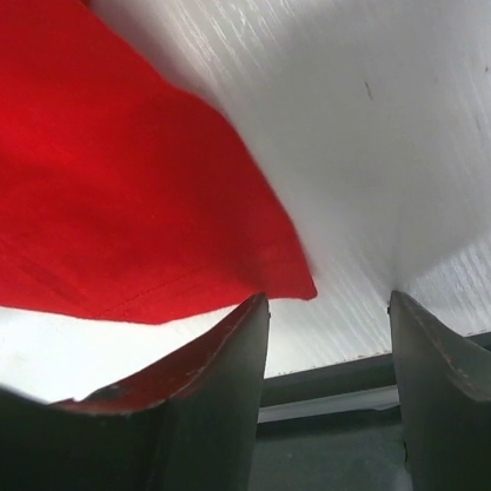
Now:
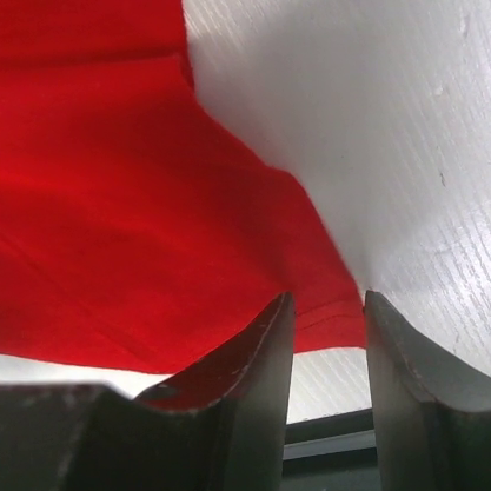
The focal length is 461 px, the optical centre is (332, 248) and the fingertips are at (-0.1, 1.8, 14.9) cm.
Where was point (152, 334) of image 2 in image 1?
[81, 276]
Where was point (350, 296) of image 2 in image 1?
[287, 238]
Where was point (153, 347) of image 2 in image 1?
[83, 290]
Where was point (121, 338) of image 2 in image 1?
[48, 278]
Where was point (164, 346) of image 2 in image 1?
[94, 289]
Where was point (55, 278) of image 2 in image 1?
out of view
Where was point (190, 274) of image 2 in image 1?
[117, 213]
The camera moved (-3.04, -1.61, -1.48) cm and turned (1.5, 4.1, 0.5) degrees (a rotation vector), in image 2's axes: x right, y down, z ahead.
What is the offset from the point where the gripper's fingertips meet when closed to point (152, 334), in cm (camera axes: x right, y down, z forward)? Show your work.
Same point in image 1: (81, 276)
Lens distortion: small
Corrected for the turn = (81, 276) rotated by (-1.5, -4.1, -0.5) degrees = (36, 292)
Shift in x = 36 - 152 = -116 px
Pixels from centre = 36 - 332 = -296 px
Depth = (focal length * move right - pixels from centre * move ahead) / shift = (461 * (-3.04) - (-296) * (-1.48)) / (-116) = (-1401.44 - 438.08) / (-116) = -1839.52 / (-116) = 15.9 cm
Right of the camera = (x - centre x) * depth / focal length = (152 - 332) * 15.9 / 461 = -6.2 cm
Down from the camera = (y - centre y) * depth / focal length = (334 - 248) * 15.9 / 461 = 3.0 cm
Offset = (right, down, depth) - fingertips = (-6.2, 3.0, 15.9) - (-0.1, 1.8, 14.9) = (-6.1, 1.2, 1.0) cm
Is that point where the fingertips would close? no
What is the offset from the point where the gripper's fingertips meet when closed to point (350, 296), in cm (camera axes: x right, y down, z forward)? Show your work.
Same point in image 1: (287, 238)
Lens distortion: small
Corrected for the turn = (287, 238) rotated by (-1.5, -4.1, -0.5) degrees = (253, 251)
Shift in x = 253 - 350 = -97 px
Pixels from centre = 253 - 332 = -79 px
Depth = (focal length * move right - pixels from centre * move ahead) / shift = (461 * (-3.04) - (-79) * (-1.48)) / (-97) = (-1401.44 - 116.92) / (-97) = -1518.36 / (-97) = 15.7 cm
Right of the camera = (x - centre x) * depth / focal length = (350 - 332) * 15.7 / 461 = 0.6 cm
Down from the camera = (y - centre y) * depth / focal length = (296 - 248) * 15.7 / 461 = 1.6 cm
Offset = (right, down, depth) - fingertips = (0.6, 1.6, 15.7) - (-0.1, 1.8, 14.9) = (0.7, -0.2, 0.8) cm
Is that point where the fingertips would close? maybe
